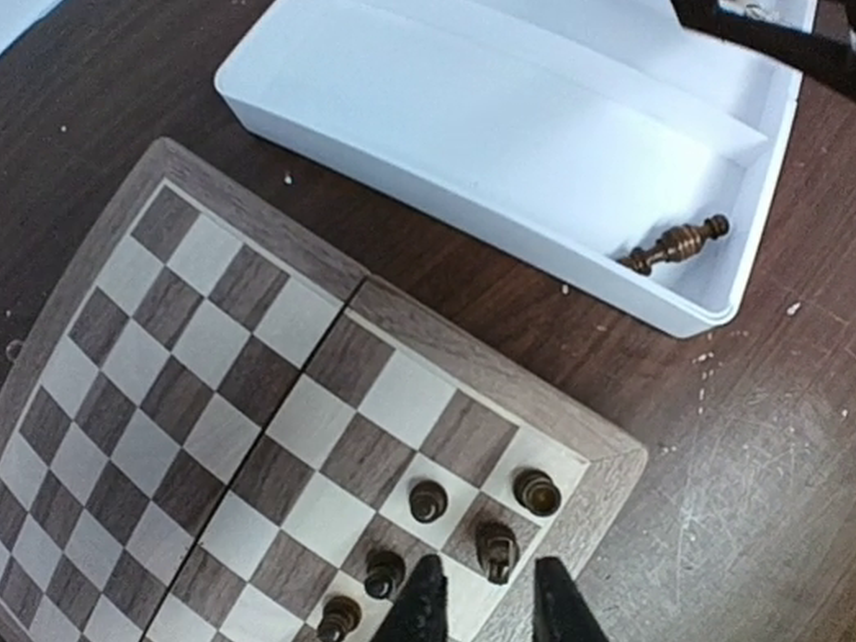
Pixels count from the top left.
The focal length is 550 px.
Q: depth from camera for the pawn located at x=342, y=614
a) 26.8 centimetres
b) 18.9 centimetres
A: b)
Q: How far ahead of the fingertips, along the approach axis, is the board located at x=226, y=408?
a) 38.4 centimetres
b) 20.9 centimetres
c) 70.7 centimetres
d) 11.3 centimetres
A: d)
Q: Give the distance from the end effector fingertips to the white compartmented tray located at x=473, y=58.
a) 17.5 centimetres
b) 26.5 centimetres
A: b)
Q: In the wrist-mounted camera's frame, is an up or a down shift needed to point at the pawn located at x=342, y=614?
a) up
b) down
A: b)
Q: Does the board located at x=226, y=408 lie on the left-hand or right-hand side of the gripper?
a) right
b) left
A: b)
